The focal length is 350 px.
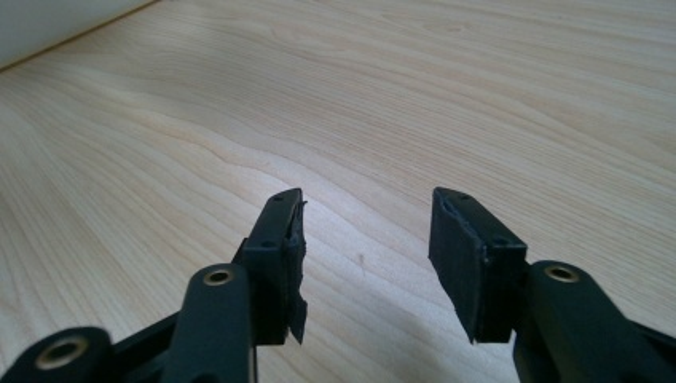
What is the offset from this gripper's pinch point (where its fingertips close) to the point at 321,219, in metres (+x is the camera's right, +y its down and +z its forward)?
(-0.016, 0.006, 0.046)

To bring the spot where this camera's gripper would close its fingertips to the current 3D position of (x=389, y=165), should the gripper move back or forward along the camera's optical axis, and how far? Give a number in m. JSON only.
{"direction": "forward", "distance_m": 0.064}

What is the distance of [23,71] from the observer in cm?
28.5

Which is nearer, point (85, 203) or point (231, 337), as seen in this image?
point (231, 337)

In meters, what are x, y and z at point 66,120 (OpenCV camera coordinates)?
(-0.182, -0.048, 0.231)

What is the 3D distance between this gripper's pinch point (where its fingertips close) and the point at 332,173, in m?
0.067

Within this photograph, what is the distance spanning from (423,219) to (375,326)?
0.171ft

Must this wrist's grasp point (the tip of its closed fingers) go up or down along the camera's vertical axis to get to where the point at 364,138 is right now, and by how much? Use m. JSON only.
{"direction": "up", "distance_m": 0.036}

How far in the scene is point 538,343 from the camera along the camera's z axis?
64 mm

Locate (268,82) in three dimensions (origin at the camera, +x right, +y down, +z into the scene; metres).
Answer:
(-0.047, -0.075, 0.237)

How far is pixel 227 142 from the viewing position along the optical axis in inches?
7.85

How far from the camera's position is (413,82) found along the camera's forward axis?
0.726ft

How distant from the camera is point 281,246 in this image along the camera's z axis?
0.233ft

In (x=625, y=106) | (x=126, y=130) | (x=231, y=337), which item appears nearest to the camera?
(x=231, y=337)

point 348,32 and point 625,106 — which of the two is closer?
point 625,106

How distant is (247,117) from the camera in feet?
0.700

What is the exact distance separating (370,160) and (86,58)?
10.68 inches

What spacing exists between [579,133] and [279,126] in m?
0.163

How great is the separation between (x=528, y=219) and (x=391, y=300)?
0.071 metres

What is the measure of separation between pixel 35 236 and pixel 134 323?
8.1cm

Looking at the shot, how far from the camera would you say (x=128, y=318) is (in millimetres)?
135

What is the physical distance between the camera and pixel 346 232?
0.153 m

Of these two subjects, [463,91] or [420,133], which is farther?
[463,91]

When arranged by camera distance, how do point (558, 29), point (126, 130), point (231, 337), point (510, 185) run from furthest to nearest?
point (558, 29)
point (126, 130)
point (510, 185)
point (231, 337)

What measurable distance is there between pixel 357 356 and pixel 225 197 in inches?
3.88

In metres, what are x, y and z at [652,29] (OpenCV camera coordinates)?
(0.214, -0.110, 0.235)

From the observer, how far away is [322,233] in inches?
6.02
